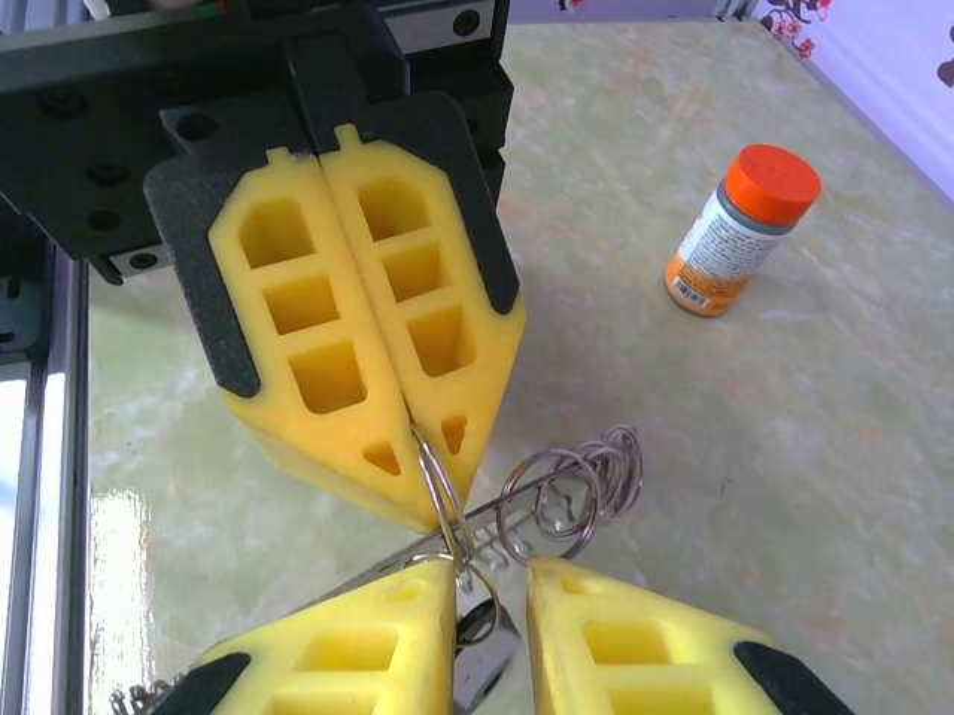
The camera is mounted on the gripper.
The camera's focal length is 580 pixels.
Query: If the gripper's shell got scuffed by the orange-capped bottle at column 769, row 186, which side, right or left in the camera's view, would the scuff least likely be on? Format: JSON
Result: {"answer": "left"}
Query: If the gripper slid straight sideways into the orange-capped bottle at column 769, row 186, which side of the orange-capped bottle at column 769, row 186, as the camera sees it, would not take the hit, left or right? Format: JSON
Result: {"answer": "right"}
